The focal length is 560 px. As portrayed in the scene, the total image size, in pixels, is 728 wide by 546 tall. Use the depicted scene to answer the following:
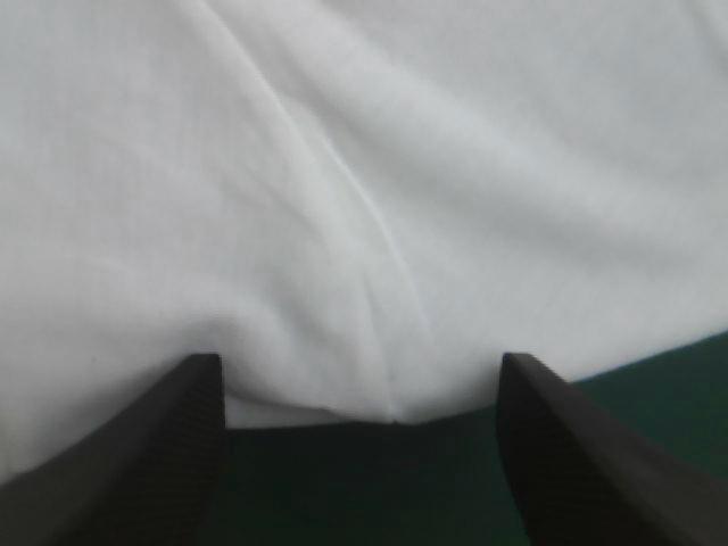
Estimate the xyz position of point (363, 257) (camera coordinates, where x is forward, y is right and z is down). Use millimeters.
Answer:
(128, 1, 3)

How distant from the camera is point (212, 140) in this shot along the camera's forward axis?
0.395ft

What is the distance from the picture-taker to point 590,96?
0.435 feet

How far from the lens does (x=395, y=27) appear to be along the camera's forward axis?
12.5 centimetres

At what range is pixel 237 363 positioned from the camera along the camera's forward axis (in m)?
0.125

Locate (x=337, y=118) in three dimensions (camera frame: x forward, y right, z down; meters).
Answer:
(0.124, -0.005, -0.028)

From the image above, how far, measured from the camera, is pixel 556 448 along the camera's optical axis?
90mm

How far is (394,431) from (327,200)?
0.058m

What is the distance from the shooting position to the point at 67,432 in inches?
4.90

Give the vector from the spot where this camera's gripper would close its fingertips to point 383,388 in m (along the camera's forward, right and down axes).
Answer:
(0.012, 0.004, 0.002)

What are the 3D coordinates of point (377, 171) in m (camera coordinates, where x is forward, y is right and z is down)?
(0.128, 0.004, -0.017)

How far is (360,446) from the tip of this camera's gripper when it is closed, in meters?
0.022

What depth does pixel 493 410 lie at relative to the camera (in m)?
0.138

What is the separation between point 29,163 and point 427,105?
85mm

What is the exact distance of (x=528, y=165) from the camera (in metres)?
0.134

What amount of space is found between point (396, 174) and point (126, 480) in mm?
81

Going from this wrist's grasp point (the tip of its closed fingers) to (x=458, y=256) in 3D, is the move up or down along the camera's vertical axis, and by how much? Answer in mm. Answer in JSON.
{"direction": "up", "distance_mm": 29}

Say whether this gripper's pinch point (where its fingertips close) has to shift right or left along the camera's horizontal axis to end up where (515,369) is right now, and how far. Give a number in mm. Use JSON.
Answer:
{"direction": "right", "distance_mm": 28}

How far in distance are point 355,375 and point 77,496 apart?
0.069 meters

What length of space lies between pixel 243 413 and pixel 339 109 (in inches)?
2.87

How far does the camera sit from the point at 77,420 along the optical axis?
0.124 m
